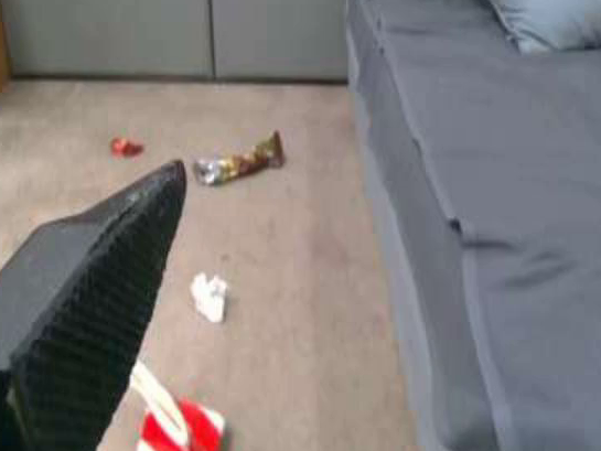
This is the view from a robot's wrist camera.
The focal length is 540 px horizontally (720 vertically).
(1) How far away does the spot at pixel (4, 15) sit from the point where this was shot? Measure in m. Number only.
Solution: 1.602
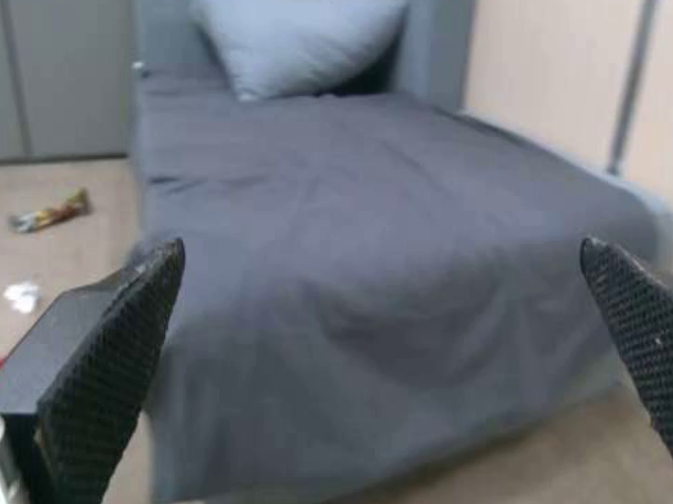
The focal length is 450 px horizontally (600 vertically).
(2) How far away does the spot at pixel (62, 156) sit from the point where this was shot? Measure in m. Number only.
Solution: 1.729
